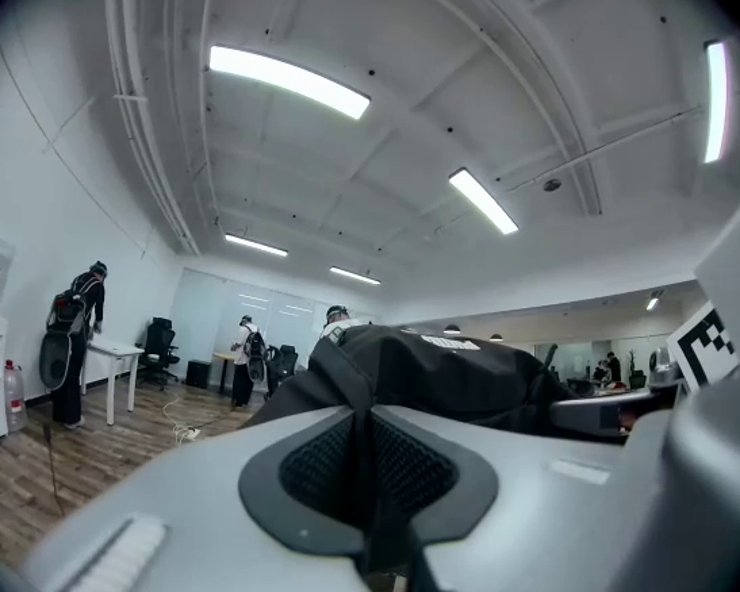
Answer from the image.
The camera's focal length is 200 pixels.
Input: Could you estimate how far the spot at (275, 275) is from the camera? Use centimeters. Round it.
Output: 480 centimeters
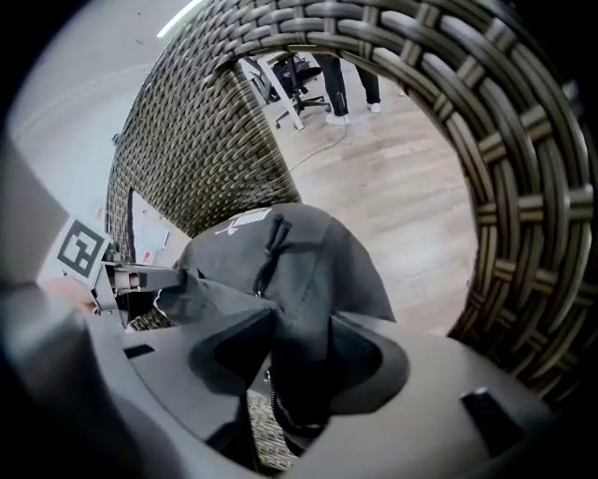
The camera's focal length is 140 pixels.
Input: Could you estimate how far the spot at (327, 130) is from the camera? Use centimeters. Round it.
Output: 99 centimeters
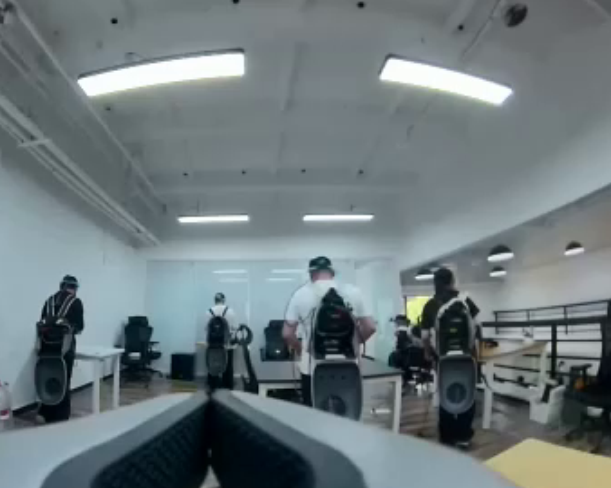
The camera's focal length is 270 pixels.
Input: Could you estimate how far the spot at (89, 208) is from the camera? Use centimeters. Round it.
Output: 321 centimeters
